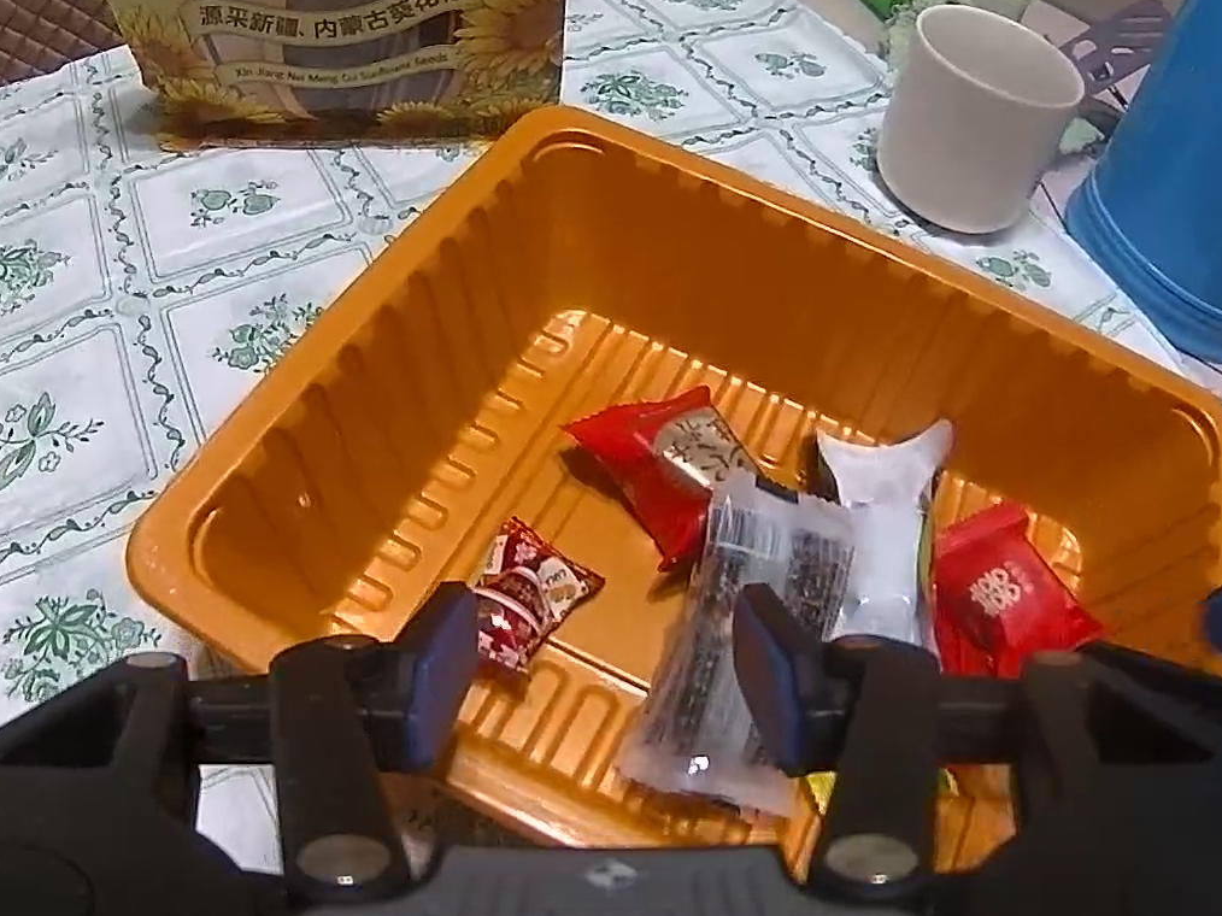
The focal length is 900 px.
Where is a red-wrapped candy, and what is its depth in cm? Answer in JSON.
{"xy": [663, 450], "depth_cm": 26.4}
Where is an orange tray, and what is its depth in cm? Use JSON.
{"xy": [595, 264], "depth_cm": 32.3}
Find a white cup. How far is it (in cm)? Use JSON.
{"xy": [983, 101], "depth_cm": 33.7}
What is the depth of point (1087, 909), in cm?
4.9
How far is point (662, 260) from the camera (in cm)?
31.2
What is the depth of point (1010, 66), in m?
0.38
